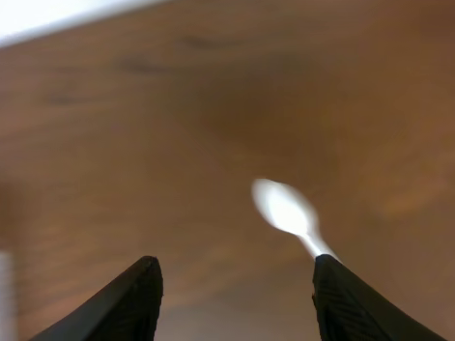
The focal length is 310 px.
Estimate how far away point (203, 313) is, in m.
0.29
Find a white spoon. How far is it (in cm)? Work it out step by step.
Location: (285, 209)
Endpoints: (255, 179), (331, 255)
Span in the image = sqrt((331 - 255)^2 + (255 - 179)^2) = 107 px
Physical span: about 10.6 cm
Depth = focal length * physical span / span in the image = 310 * 10.6 / 107 = 30.7 cm
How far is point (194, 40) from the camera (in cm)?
36.9
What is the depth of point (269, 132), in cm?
34.2
